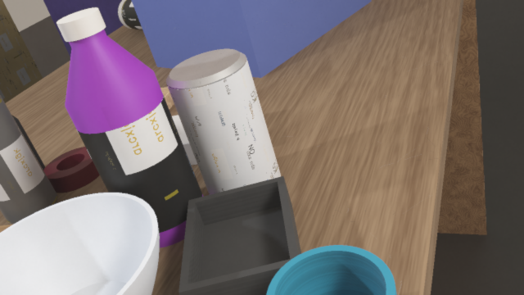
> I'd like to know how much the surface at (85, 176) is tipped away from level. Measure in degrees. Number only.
90
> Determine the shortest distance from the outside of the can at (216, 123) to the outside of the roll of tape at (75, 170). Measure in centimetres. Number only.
16
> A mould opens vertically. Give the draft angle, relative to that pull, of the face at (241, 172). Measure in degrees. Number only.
0
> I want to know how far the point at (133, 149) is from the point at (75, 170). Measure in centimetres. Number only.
19
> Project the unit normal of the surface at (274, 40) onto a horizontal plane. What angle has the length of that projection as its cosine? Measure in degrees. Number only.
0
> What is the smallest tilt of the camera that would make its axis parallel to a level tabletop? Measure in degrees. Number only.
29
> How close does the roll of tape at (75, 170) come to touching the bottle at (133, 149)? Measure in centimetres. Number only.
11
